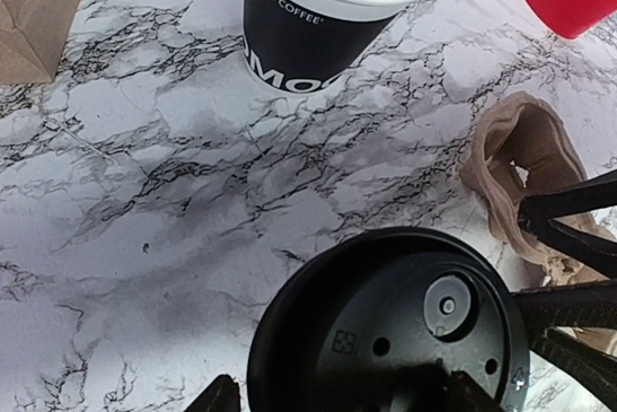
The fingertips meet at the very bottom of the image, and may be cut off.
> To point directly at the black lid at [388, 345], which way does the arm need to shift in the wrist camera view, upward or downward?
Up.
